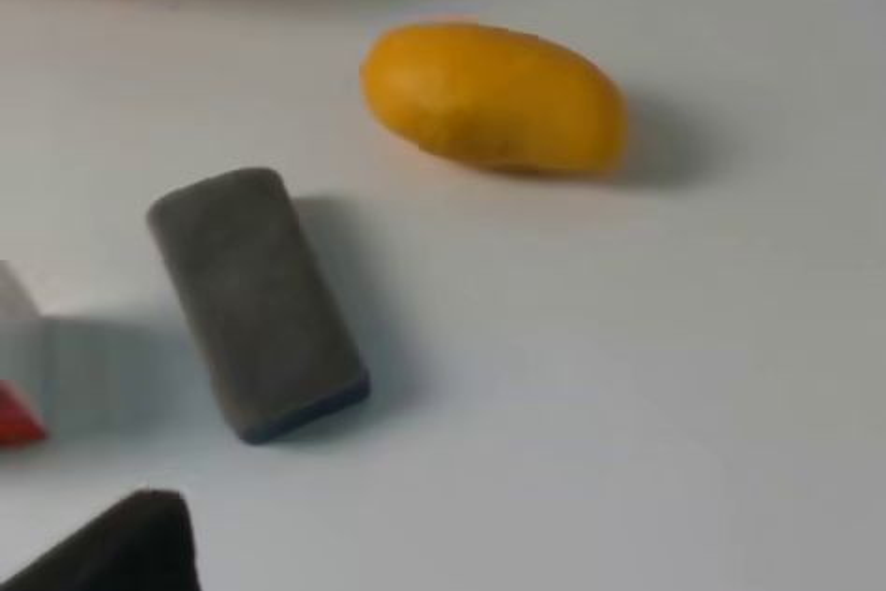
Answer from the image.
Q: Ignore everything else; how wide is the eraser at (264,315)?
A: About 4.9cm across.
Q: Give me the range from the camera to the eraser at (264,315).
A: 42.0cm or so.
